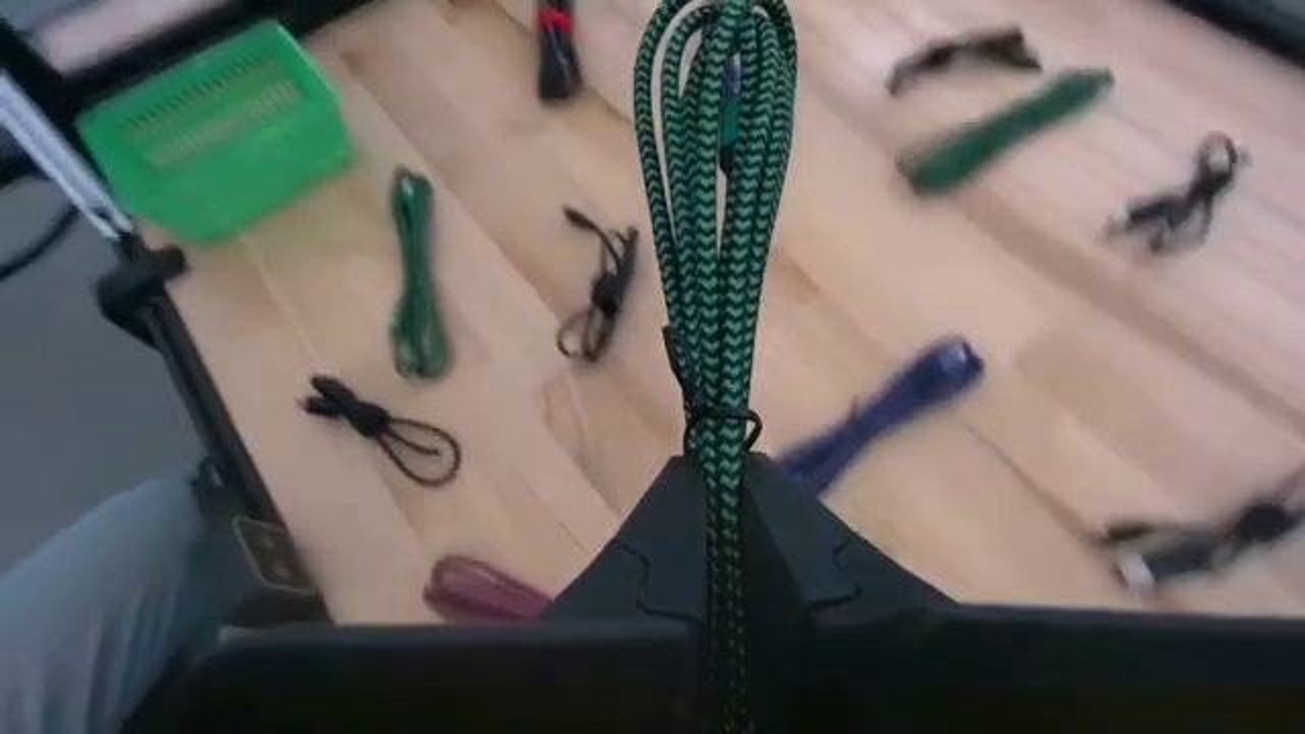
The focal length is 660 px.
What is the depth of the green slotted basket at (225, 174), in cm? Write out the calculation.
True size ≈ 15.6 cm
Opposite edges: (116, 195), (329, 83)
Size in pixels = sqrt((329 - 116)^2 + (195 - 83)^2) = 241 px
Distance from the camera = focal length * true size / size in pixels = 660 * 15.6 / 241 = 42.7 cm
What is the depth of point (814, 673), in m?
0.06
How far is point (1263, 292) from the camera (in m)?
0.39
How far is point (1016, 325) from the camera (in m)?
0.39
